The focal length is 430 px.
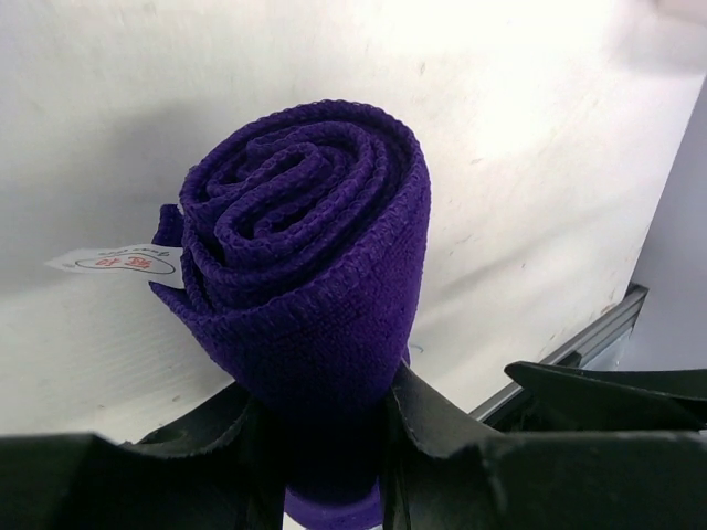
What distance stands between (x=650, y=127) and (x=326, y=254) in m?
0.49

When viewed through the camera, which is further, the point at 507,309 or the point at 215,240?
the point at 507,309

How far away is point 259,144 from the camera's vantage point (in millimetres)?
101

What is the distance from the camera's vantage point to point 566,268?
454mm

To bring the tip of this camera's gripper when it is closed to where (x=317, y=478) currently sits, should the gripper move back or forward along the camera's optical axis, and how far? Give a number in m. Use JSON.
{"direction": "back", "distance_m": 0.036}

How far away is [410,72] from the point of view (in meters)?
0.22

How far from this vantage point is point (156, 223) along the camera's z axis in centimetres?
17.6

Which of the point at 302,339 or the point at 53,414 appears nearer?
the point at 302,339

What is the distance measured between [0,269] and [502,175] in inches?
11.38

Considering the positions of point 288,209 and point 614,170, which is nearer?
point 288,209

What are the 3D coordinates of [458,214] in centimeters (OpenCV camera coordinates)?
(6.8, -3.7, 29.9)

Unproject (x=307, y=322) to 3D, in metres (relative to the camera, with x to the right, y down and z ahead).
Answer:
(-0.009, 0.010, 0.077)

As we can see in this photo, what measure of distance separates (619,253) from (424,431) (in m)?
0.57

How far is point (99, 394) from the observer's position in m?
0.19

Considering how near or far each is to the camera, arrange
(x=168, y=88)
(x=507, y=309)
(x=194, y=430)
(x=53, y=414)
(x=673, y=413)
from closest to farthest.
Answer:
1. (x=194, y=430)
2. (x=168, y=88)
3. (x=53, y=414)
4. (x=673, y=413)
5. (x=507, y=309)

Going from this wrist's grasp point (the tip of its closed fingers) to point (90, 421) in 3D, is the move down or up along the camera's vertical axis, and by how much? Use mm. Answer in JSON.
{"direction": "down", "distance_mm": 44}

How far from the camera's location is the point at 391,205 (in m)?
0.08

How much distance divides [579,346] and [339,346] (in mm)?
583

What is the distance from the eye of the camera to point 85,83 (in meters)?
0.14

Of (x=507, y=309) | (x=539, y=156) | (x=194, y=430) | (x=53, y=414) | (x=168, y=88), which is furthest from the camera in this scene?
(x=507, y=309)

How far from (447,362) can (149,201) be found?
11.13 inches

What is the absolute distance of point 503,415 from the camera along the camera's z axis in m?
0.48

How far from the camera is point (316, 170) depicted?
0.300 ft

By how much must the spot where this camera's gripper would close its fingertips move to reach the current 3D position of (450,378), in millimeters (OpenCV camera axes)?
(89, 75, 241)

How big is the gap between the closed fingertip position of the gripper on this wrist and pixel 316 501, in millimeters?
50

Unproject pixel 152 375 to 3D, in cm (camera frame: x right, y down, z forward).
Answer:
(-9.8, 5.1, 20.2)

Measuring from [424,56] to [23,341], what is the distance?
0.22m
